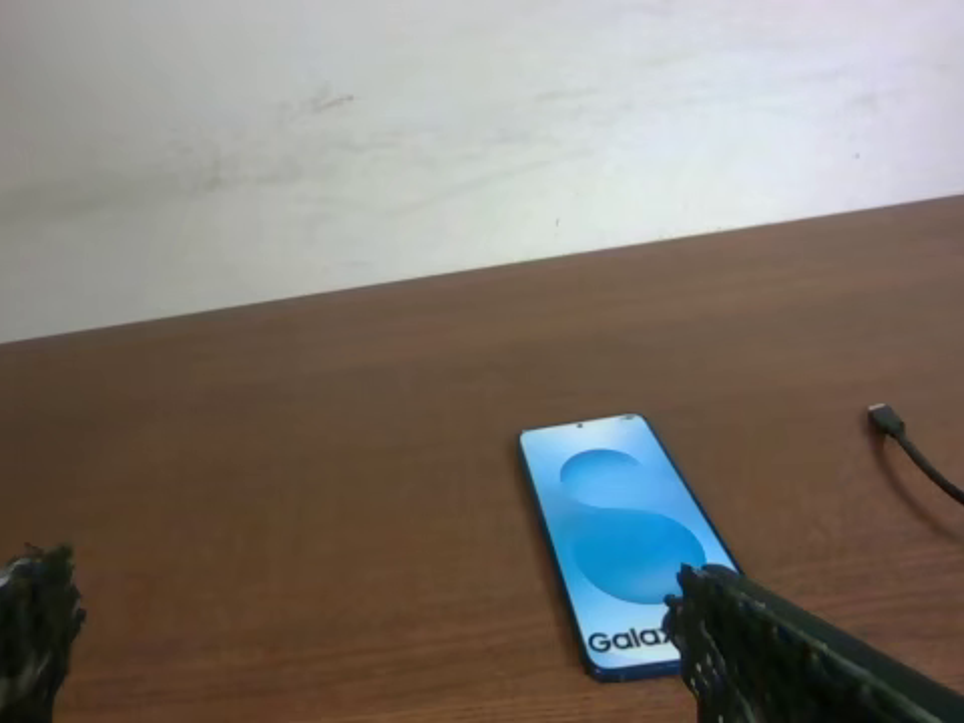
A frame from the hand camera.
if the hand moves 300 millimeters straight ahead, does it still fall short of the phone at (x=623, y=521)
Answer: no
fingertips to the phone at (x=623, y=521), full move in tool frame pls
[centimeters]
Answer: 11.4 to the right, then 13.4 down, then 17.7 forward
